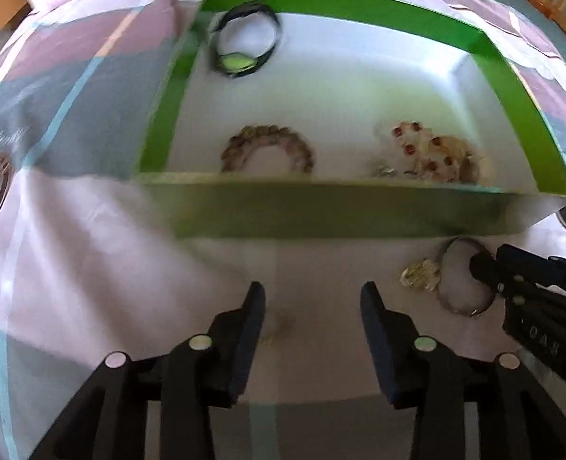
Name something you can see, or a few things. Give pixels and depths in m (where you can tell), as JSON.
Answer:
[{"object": "small blurred ring", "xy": [275, 331]}, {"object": "brown bead bracelet", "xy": [266, 148]}, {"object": "black watch", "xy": [244, 40], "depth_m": 0.236}, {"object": "metal bangle", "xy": [451, 308]}, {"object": "gold flower brooch", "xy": [419, 273], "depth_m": 0.170}, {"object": "green box", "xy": [339, 212], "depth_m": 0.139}]

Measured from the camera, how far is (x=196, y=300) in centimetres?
15.8

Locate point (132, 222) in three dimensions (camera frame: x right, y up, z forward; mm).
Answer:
(-97, 4, 170)

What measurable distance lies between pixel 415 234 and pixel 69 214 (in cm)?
24.0

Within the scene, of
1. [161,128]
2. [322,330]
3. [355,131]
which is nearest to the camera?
[161,128]

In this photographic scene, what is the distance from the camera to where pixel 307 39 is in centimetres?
23.6

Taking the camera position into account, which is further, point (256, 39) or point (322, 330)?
point (256, 39)

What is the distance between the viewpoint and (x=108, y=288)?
153 millimetres

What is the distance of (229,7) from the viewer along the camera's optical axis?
0.20 meters

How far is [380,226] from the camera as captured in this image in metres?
0.16

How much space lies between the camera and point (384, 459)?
0.422 feet

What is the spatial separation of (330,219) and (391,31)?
21.4cm

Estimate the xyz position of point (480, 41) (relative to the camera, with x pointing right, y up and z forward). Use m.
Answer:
(0.202, 0.197, 0.202)

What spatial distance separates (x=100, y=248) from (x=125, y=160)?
6.6cm

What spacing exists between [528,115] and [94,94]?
39.1cm

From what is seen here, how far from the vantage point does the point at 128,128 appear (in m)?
0.20

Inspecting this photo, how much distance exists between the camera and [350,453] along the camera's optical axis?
13.0cm

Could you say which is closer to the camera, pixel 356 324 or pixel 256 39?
pixel 356 324
